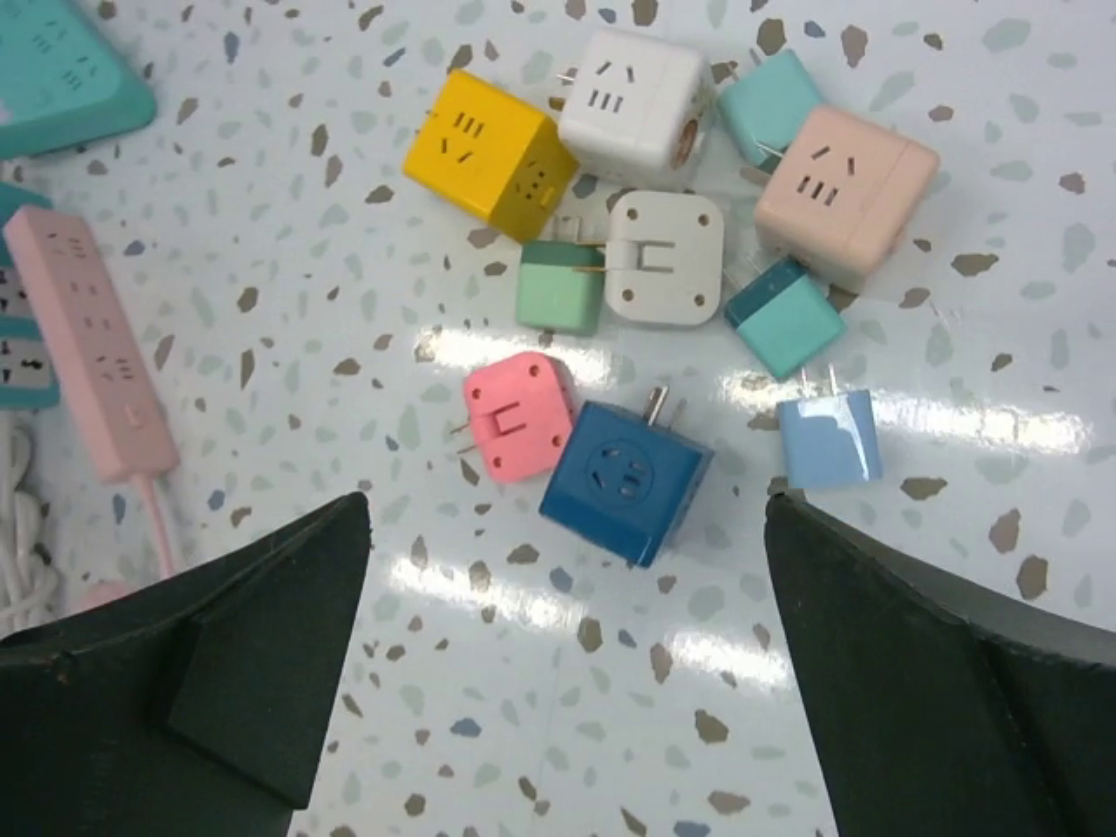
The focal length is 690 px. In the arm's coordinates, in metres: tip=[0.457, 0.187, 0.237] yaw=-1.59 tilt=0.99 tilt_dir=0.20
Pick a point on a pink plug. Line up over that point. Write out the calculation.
Pink plug: at (520, 414)
Spot straight below the gripper: (685, 496)
Offset right in the image ≈ -0.094 m
Offset up in the image ≈ 0.042 m
Image right, in the arm's axes = (cos(yaw), sin(yaw)) = (cos(-1.59), sin(-1.59)) = (-0.019, -1.000)
Image up, in the arm's axes = (-sin(yaw), cos(yaw)) = (1.000, -0.019)
Move = offset right × image right + offset up × image up = -0.094 × (-0.019, -1.000) + 0.042 × (1.000, -0.019) = (0.044, 0.093) m
New position = tip + move = (0.457, 0.187) + (0.044, 0.093) = (0.501, 0.280) m
Distance to move = √(0.044² + 0.093²) = 0.103 m
Lined up to begin with (within 0.02 m)? 0.103 ≥ 0.02, so no
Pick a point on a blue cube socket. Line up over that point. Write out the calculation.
Blue cube socket: at (625, 480)
Spot straight below the gripper: (685, 496)
Offset right in the image ≈ -0.026 m
Offset up in the image ≈ 0.006 m
Image right, in the arm's axes = (cos(yaw), sin(yaw)) = (cos(-1.59), sin(-1.59)) = (-0.019, -1.000)
Image up, in the arm's axes = (-sin(yaw), cos(yaw)) = (1.000, -0.019)
Move = offset right × image right + offset up × image up = -0.026 × (-0.019, -1.000) + 0.006 × (1.000, -0.019) = (0.006, 0.026) m
New position = tip + move = (0.457, 0.187) + (0.006, 0.026) = (0.463, 0.213) m
Distance to move = √(0.006² + 0.026²) = 0.027 m
Lined up to begin with (within 0.02 m)? 0.027 ≥ 0.02, so no
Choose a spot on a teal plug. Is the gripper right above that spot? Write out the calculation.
Teal plug: at (764, 108)
Spot straight below the gripper: (685, 496)
Offset right in the image ≈ 0.038 m
Offset up in the image ≈ 0.182 m
Image right, in the arm's axes = (cos(yaw), sin(yaw)) = (cos(-1.59), sin(-1.59)) = (-0.019, -1.000)
Image up, in the arm's axes = (-sin(yaw), cos(yaw)) = (1.000, -0.019)
Move = offset right × image right + offset up × image up = 0.038 × (-0.019, -1.000) + 0.182 × (1.000, -0.019) = (0.181, -0.041) m
New position = tip + move = (0.457, 0.187) + (0.181, -0.041) = (0.638, 0.146) m
Distance to move = √(0.181² + (-0.041)²) = 0.186 m
Lined up (within 0.02 m)? 0.186 ≥ 0.02, so no
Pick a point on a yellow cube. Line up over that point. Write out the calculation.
Yellow cube: at (490, 152)
Spot straight below the gripper: (685, 496)
Offset right in the image ≈ -0.089 m
Offset up in the image ≈ 0.164 m
Image right, in the arm's axes = (cos(yaw), sin(yaw)) = (cos(-1.59), sin(-1.59)) = (-0.019, -1.000)
Image up, in the arm's axes = (-sin(yaw), cos(yaw)) = (1.000, -0.019)
Move = offset right × image right + offset up × image up = -0.089 × (-0.019, -1.000) + 0.164 × (1.000, -0.019) = (0.166, 0.086) m
New position = tip + move = (0.457, 0.187) + (0.166, 0.086) = (0.623, 0.273) m
Distance to move = √(0.166² + 0.086²) = 0.187 m
Lined up to begin with (within 0.02 m)? 0.187 ≥ 0.02, so no
